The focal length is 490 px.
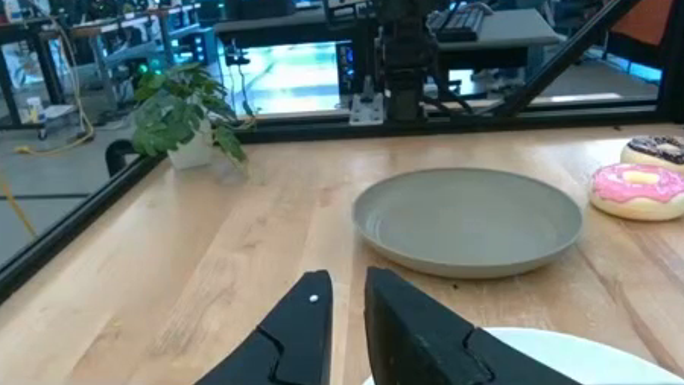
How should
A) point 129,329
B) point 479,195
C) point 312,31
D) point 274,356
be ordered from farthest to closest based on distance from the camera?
point 312,31, point 479,195, point 129,329, point 274,356

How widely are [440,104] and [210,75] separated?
1.133 ft

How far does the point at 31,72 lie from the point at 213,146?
379.2cm

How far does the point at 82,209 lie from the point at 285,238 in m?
0.254

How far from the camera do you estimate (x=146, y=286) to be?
417 mm

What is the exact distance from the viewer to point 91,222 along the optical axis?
1.787 ft

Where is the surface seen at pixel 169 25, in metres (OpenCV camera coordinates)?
(-1.494, -1.447, 4.128)

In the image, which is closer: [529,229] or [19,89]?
[529,229]

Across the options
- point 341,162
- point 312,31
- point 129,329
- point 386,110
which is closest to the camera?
point 129,329

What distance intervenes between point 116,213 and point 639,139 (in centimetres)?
60.9

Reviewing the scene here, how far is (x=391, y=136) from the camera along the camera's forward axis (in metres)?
0.754

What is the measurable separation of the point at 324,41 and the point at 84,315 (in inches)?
35.05

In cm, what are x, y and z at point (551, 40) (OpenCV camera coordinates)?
(41.8, -30.6, 103.2)

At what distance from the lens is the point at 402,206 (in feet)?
1.662

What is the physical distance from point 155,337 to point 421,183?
1.027 ft

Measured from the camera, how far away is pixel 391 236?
458mm

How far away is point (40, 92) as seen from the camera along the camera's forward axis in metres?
3.641

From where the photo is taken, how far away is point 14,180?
9.285 feet

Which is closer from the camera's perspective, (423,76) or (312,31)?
(423,76)

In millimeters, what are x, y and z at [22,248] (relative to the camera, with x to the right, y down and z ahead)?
(-320, 56, 461)

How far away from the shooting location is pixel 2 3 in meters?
3.422

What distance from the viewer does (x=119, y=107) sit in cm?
376.1

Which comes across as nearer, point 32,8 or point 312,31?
point 312,31
